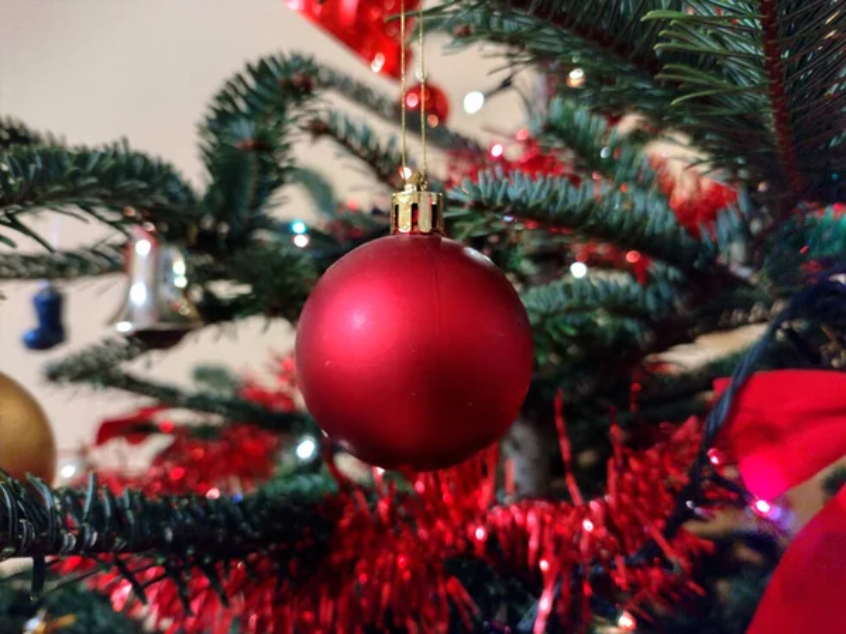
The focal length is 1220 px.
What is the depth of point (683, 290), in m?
0.436
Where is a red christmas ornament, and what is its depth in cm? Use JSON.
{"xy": [415, 345], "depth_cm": 32.1}
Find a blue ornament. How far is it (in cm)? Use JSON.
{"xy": [47, 319], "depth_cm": 56.6}
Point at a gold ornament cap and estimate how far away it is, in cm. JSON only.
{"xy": [416, 209], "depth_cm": 35.1}
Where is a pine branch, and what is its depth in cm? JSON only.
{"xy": [591, 214], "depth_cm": 40.0}
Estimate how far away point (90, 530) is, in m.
0.348
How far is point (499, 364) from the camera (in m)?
0.328
